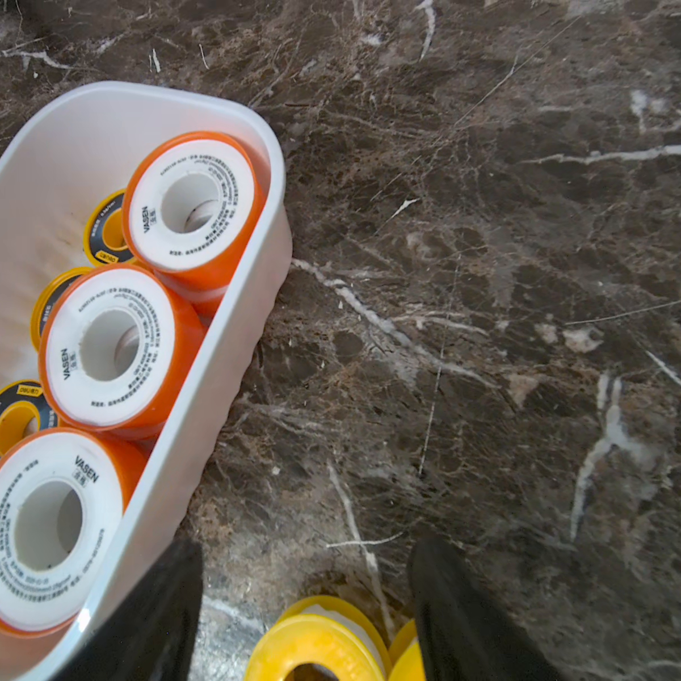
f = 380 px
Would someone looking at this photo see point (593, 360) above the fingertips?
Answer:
yes
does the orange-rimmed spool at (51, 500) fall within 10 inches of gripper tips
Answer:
yes
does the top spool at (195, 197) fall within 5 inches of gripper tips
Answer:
no
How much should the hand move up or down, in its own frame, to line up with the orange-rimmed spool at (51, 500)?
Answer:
down: 1.7 inches
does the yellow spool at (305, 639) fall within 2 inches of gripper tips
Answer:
no
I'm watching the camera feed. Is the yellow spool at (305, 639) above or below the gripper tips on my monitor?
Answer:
below
